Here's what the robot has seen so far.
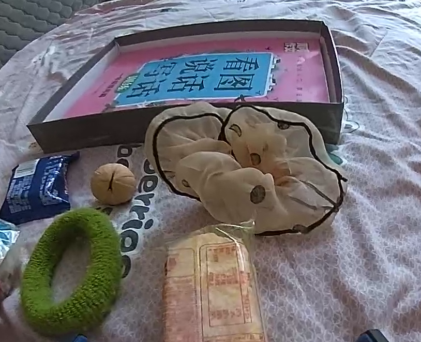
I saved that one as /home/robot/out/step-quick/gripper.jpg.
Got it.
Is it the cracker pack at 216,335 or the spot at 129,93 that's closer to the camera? The cracker pack at 216,335.
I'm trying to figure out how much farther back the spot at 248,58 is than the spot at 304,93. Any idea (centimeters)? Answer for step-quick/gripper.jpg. Estimated 7.9 cm.
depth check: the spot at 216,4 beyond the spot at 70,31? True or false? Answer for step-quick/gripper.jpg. false
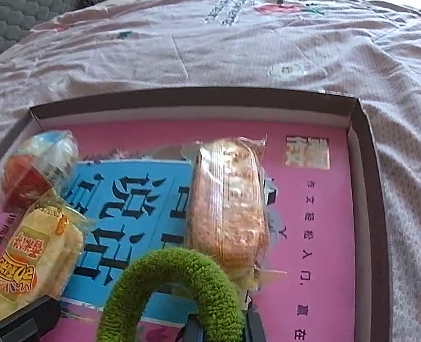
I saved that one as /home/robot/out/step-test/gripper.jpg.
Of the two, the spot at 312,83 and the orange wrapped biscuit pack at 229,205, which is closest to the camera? The orange wrapped biscuit pack at 229,205 is closer.
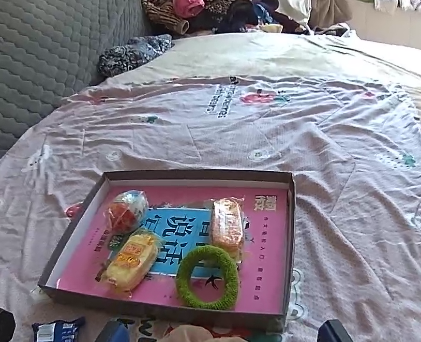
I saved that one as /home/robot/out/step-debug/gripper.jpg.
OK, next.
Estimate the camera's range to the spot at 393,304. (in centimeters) It's about 28.1 cm away.
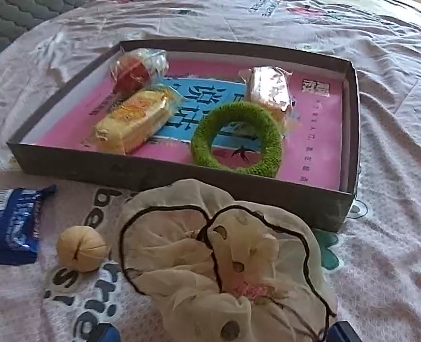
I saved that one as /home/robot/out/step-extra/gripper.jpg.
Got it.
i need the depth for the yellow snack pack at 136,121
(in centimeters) It's about 26.4 cm away.
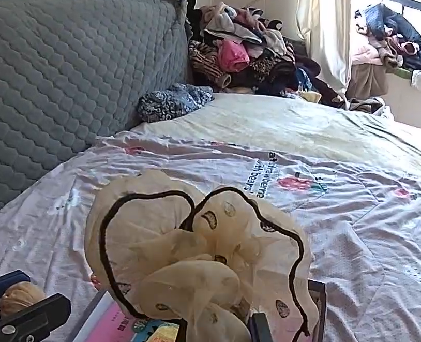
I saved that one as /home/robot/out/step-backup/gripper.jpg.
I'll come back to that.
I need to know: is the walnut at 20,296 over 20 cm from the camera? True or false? false
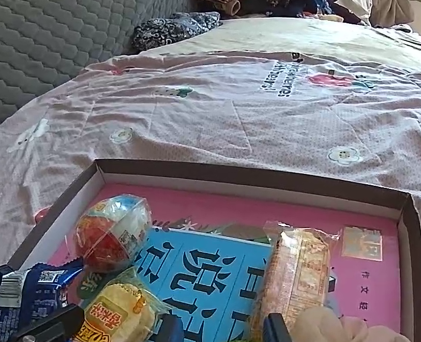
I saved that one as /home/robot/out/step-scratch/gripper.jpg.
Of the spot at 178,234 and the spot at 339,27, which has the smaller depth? The closer one is the spot at 178,234.
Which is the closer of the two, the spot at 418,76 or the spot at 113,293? The spot at 113,293.
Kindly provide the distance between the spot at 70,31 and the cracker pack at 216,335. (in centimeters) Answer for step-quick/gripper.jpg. I get 82.0 cm.
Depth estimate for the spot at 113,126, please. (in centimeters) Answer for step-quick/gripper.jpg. Maybe 27.9 cm.
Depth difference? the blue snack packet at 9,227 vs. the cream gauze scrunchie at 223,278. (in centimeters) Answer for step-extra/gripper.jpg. Something like 5.7 cm.
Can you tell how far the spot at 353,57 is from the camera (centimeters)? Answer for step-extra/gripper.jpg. It's 39.5 cm away.
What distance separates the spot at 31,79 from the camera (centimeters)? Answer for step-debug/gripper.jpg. Approximately 91.8 cm.
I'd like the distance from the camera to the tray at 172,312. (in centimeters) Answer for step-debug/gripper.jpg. About 30.3 cm from the camera.
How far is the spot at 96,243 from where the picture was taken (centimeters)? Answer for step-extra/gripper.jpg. Close to 18.5 cm.
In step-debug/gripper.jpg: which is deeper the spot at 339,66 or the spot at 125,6 I'd go with the spot at 125,6.
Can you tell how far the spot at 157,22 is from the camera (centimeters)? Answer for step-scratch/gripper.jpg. Somewhere near 109.4 cm.
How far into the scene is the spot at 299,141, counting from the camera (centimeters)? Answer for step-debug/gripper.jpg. 54.4 cm.
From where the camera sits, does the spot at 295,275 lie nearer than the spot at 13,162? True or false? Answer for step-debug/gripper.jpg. true
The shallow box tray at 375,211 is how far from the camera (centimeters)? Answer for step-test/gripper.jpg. Roughly 15.3 cm from the viewpoint.
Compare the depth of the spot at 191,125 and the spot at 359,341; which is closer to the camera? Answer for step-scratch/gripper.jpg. The spot at 359,341, by the look of it.
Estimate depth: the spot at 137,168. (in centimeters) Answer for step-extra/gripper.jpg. 22.8 cm.
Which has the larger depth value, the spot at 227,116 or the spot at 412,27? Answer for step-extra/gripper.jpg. The spot at 412,27 is the more distant one.
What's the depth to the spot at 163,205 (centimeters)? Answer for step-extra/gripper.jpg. It's about 14.9 cm away.
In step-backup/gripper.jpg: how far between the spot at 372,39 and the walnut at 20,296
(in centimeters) About 283.7 cm.
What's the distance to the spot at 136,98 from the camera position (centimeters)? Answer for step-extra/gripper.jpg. 29.1 cm from the camera.
